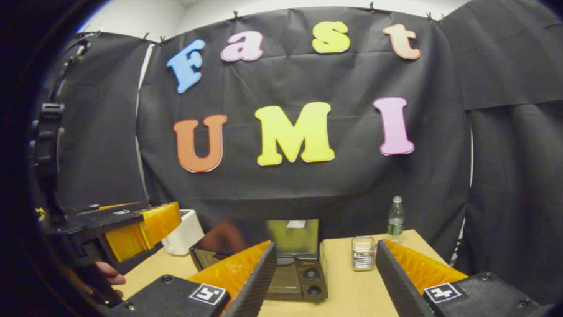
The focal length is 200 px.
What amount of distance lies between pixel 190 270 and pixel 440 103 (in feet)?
4.553

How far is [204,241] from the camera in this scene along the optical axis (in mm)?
474

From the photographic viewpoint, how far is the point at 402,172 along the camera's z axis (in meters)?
0.760

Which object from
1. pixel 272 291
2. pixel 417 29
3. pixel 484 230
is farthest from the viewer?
pixel 417 29

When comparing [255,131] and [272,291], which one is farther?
[255,131]

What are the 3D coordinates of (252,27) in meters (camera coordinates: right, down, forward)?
(-0.212, -0.827, 0.876)

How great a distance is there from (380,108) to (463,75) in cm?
58.6

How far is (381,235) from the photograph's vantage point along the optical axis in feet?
2.219

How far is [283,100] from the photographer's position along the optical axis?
0.879 m

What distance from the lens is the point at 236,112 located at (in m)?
0.908

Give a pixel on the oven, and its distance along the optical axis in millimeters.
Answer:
[297,262], 367 millimeters

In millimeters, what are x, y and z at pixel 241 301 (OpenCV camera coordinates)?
(-24, 75, 70)

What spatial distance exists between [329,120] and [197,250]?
74.9cm

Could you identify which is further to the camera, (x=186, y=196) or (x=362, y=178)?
(x=186, y=196)

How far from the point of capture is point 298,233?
1.601 ft

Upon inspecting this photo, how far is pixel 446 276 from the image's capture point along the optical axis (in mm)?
59

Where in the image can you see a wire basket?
(363, 253)

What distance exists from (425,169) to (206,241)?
92.6 centimetres

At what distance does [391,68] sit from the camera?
77.8 cm
